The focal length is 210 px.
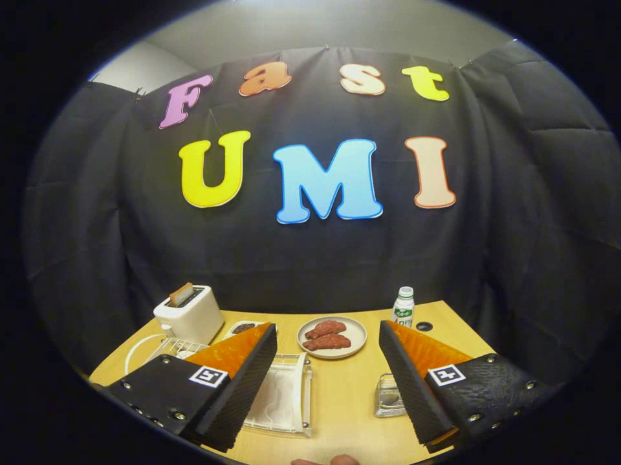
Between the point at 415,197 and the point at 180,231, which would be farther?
the point at 180,231

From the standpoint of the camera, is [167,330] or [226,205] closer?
[167,330]

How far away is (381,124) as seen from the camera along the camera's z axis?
2.081 ft

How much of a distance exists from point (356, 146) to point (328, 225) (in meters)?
0.321

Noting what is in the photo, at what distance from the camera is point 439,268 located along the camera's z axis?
67.0 centimetres

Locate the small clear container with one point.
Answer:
(389,395)

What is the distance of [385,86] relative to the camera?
60.7 centimetres

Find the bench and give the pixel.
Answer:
(338,413)

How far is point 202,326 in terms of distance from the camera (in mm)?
517

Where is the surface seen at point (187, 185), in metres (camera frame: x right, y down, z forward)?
(-0.487, -0.213, 0.714)

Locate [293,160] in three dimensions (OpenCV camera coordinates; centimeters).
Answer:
(-6.2, -28.0, 67.9)

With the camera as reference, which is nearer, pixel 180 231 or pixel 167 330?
pixel 167 330

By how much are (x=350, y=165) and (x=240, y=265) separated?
555 mm

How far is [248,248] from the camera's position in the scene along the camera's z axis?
2.388 ft

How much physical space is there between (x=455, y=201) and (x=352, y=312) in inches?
24.05

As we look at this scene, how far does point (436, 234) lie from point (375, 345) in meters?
0.477

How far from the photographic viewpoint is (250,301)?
2.469 ft

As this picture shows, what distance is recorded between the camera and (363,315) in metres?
0.667

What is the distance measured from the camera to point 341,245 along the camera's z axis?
69.7 centimetres
